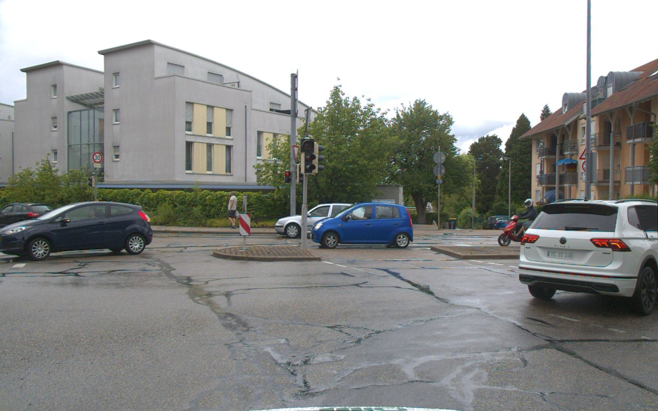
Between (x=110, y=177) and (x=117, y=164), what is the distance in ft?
4.63

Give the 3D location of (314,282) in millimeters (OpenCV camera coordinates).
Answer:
(-392, 1496, 10857)

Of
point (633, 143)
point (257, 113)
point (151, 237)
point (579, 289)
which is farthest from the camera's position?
point (257, 113)

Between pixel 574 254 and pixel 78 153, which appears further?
pixel 78 153

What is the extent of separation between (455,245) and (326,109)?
42.4 feet

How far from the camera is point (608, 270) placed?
7762mm

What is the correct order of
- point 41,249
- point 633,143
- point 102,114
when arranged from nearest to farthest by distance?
1. point 41,249
2. point 633,143
3. point 102,114

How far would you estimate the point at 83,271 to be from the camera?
12774mm

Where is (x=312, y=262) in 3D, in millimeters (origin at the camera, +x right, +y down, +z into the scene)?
(-563, 1476, 14104)

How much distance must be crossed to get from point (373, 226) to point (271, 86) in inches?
1426

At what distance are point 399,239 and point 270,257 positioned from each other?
5356 mm

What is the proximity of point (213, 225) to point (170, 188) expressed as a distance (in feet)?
36.5

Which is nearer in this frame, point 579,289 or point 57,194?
point 579,289

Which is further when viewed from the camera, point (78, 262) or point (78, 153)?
point (78, 153)

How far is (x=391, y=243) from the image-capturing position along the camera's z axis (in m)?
18.3

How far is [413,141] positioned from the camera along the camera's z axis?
4904 centimetres

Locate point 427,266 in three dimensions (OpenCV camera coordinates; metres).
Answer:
(2.25, 1.49, 13.35)

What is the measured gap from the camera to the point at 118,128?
44.0 metres

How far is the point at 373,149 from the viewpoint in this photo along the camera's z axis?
2793 centimetres

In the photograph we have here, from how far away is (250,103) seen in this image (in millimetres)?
46282

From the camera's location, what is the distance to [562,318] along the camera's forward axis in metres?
7.97

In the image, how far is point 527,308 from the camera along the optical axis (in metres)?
8.59

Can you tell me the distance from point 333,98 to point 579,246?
21.6m
